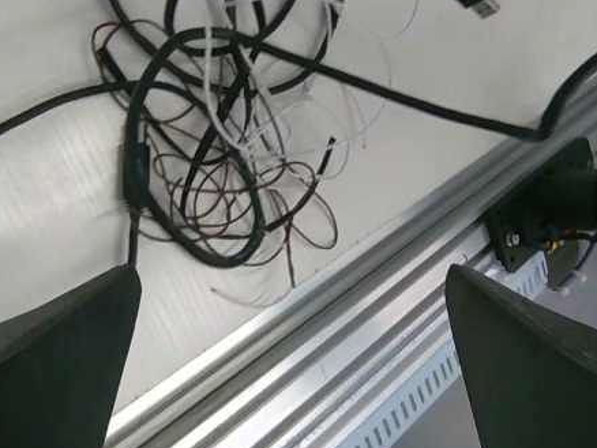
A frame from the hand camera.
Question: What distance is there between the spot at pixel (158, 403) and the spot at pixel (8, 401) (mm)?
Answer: 269 millimeters

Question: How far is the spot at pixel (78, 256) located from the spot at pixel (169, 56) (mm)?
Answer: 133 millimeters

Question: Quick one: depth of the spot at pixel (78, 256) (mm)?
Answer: 305 millimeters

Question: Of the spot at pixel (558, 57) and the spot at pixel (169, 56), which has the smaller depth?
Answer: the spot at pixel (169, 56)

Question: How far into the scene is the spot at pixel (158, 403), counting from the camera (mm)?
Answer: 335 millimeters

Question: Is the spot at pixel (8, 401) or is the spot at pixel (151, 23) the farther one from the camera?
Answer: the spot at pixel (151, 23)

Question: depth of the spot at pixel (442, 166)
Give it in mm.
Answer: 481 millimeters

